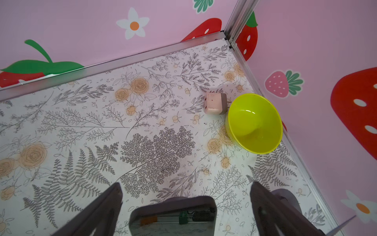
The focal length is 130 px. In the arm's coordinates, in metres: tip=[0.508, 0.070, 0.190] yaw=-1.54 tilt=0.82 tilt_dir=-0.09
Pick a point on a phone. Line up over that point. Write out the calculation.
Phone: pixel (172, 216)
Where the gripper would land: (173, 175)
Offset right in the picture ≈ -0.008 m
Offset up in the picture ≈ -0.019 m
Picture right, in the arm's axes = (cos(yaw), sin(yaw)) = (cos(-1.54), sin(-1.54)) = (0.031, -1.000)
Picture up, in the arm's axes = (-sin(yaw), cos(yaw)) = (1.000, 0.031)
Move = offset right × picture right + offset up × picture up = -0.008 × (0.031, -1.000) + (-0.019) × (1.000, 0.031) = (-0.019, 0.007) m
New position = tip + move = (0.508, 0.070) + (-0.019, 0.007) = (0.489, 0.077) m
Distance to move = √((-0.019)² + 0.007²) = 0.02025 m
Lined up to begin with (within 0.02 m)? 0.02025 ≥ 0.02, so no
